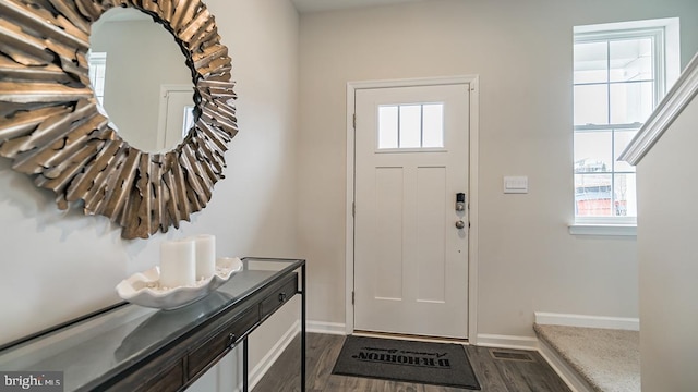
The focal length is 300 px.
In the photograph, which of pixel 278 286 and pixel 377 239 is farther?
pixel 377 239

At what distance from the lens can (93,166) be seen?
87cm

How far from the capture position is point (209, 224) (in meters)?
1.44

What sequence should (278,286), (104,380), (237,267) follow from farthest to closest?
(278,286) > (237,267) > (104,380)

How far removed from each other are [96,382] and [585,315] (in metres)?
2.89

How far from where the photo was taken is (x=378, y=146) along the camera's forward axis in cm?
254

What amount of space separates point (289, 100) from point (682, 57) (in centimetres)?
297

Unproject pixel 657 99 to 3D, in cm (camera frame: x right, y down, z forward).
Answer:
(240, -75, 233)

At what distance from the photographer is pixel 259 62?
6.36 ft

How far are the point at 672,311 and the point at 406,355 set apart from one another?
5.06 ft

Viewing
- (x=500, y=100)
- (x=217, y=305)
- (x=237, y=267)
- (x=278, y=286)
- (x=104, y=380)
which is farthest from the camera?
(x=500, y=100)

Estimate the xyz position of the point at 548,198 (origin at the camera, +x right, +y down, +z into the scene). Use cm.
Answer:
(154, 2, 231)

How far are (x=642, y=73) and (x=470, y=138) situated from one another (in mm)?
1440

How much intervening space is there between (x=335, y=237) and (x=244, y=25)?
1677 millimetres

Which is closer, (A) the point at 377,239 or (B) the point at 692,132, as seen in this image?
(B) the point at 692,132

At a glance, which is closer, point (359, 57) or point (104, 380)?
point (104, 380)

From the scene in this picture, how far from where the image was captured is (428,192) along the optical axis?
2447 mm

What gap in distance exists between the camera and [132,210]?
1014mm

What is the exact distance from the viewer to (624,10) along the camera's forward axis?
89.0 inches

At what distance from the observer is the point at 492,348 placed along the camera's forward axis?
2297 mm

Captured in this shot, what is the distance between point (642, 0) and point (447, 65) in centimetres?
147

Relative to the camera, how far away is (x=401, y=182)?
249 centimetres

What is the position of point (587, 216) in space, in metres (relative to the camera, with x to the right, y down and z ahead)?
(1.87, 0.16, 2.35)
